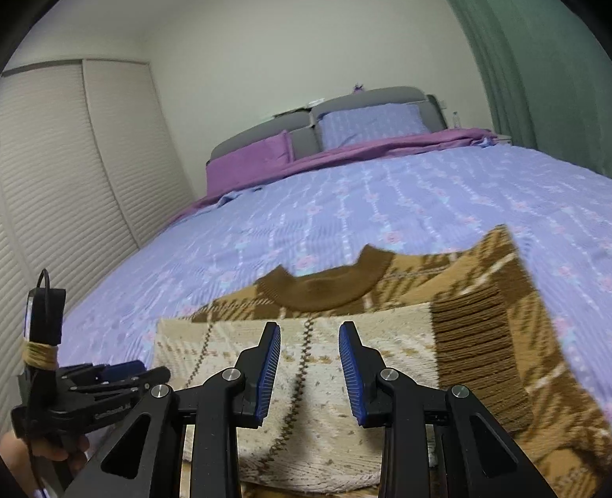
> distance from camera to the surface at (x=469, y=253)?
5.6 inches.
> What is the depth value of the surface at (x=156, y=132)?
73.8 inches.
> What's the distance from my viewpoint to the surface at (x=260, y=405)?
2.6 inches.
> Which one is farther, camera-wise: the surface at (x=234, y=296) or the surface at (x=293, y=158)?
The surface at (x=293, y=158).
